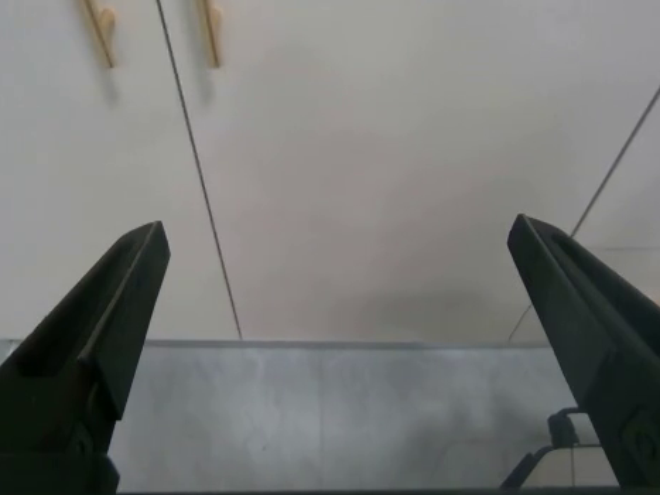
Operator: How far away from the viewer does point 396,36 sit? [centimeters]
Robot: 35.9 centimeters
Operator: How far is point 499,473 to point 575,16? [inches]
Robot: 25.9 inches
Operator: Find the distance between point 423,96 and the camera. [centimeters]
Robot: 40.1 centimeters
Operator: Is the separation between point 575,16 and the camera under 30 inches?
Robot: Yes
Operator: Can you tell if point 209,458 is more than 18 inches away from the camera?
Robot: Yes
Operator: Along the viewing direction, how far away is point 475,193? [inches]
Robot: 19.3 inches
